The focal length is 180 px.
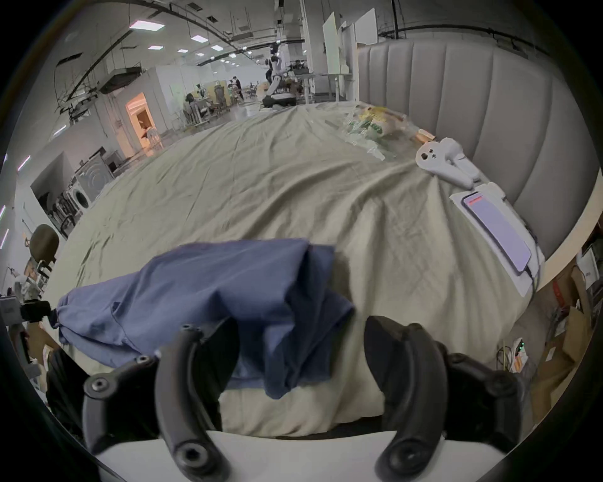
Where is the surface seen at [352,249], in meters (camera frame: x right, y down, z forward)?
(0.061, 0.010, 0.207)

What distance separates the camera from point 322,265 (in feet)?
0.440

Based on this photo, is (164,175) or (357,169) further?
(164,175)

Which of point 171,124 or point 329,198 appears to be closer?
point 329,198

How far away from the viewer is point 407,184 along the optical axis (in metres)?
0.277

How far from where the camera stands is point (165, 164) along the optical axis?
54.5cm

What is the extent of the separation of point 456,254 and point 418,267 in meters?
0.070

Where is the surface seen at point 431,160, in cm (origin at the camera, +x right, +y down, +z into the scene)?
(26.1, -16.3, 27.3)

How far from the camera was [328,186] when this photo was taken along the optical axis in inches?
11.40

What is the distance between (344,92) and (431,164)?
4241 millimetres

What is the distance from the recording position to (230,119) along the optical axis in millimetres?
3574

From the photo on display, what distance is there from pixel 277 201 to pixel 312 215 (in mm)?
66

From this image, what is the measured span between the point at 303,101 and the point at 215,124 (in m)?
2.265

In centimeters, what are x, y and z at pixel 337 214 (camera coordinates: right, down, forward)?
(5.0, -3.7, 24.5)

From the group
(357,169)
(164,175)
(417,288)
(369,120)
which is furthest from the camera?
(164,175)

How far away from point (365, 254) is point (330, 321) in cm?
10.7

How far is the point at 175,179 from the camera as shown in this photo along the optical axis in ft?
1.346

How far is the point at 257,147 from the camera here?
1.452 feet

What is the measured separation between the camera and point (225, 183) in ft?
1.114

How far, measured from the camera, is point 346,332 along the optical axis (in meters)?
0.125

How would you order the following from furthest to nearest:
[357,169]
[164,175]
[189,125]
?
1. [189,125]
2. [164,175]
3. [357,169]

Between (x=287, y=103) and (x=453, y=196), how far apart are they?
399.4cm

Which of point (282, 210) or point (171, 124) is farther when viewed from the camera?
point (171, 124)
